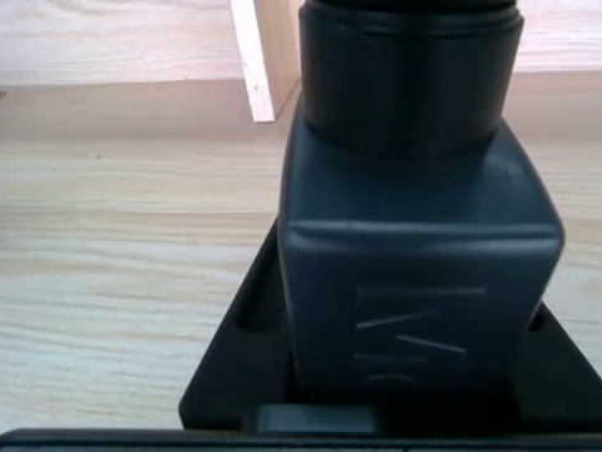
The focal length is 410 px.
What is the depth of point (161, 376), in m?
0.16
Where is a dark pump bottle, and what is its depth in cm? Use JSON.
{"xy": [420, 237], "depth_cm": 5.3}
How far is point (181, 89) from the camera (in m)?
0.40
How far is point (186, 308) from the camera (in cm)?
18.3
